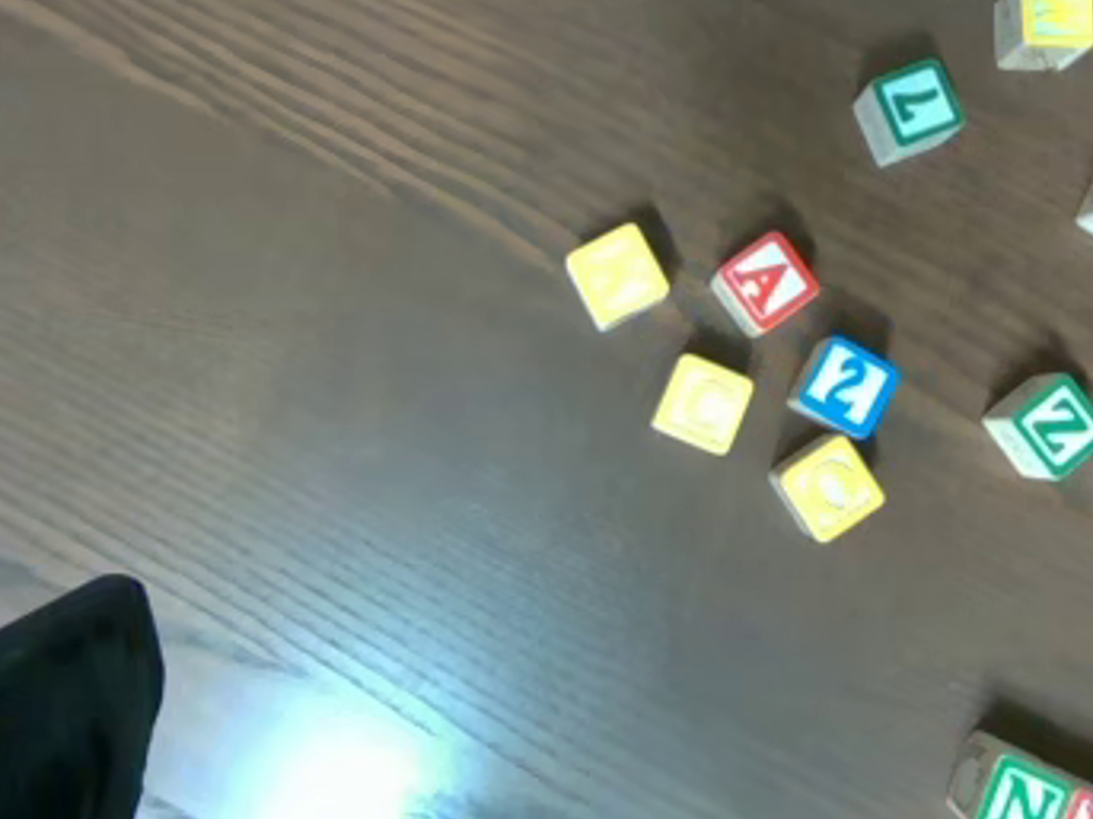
> To group a napkin with the green-edged cube located at (906, 109), which side of the photo, left or right, should it be placed on?
[1] left
[2] right
2
> If the centre marker had to be moved to sit on the yellow-faced cube located at (820, 479), should the marker go right or left?
[1] left
[2] right
2
